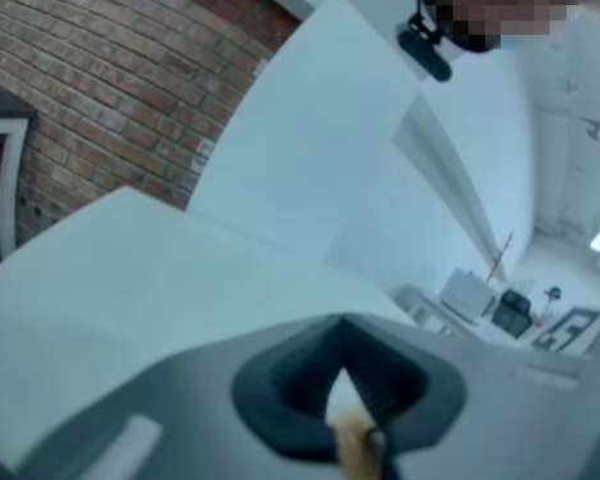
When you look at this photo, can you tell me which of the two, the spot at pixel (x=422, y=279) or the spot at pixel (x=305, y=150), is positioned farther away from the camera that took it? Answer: the spot at pixel (x=422, y=279)
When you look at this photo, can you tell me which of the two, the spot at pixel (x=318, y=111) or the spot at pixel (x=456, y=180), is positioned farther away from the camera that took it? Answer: the spot at pixel (x=456, y=180)
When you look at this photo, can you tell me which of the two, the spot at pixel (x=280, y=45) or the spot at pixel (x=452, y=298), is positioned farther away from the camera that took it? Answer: the spot at pixel (x=452, y=298)
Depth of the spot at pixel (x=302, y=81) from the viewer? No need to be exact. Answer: around 385 mm
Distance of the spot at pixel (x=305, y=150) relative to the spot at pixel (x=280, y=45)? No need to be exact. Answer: around 402 mm
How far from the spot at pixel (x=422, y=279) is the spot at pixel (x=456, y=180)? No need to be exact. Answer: around 764 mm
